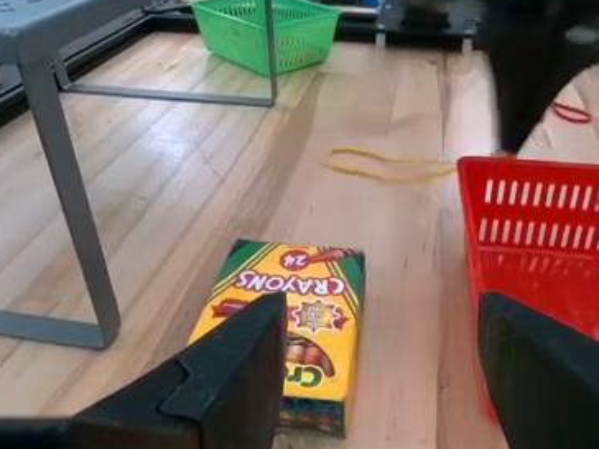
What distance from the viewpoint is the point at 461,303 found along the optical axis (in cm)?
28.9

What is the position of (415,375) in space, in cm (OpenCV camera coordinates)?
(5.6, 7.2, 25.1)

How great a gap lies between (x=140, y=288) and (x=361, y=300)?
13.1 cm

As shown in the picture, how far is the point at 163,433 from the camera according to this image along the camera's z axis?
53 mm

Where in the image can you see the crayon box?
(297,329)

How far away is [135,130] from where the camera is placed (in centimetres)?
48.4

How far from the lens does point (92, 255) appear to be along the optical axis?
0.24m

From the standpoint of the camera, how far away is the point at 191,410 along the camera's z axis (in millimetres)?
63

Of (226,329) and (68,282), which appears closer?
(226,329)

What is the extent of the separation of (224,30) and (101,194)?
0.29 meters

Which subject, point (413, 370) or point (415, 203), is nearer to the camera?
point (413, 370)

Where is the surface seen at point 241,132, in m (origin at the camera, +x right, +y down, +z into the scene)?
(-0.050, -0.081, 0.476)

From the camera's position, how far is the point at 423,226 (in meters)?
0.35

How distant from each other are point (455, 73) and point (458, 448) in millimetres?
465

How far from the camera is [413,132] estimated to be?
1.530 feet

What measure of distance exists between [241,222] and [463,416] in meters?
0.19

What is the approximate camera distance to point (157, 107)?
525 mm

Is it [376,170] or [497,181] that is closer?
[497,181]
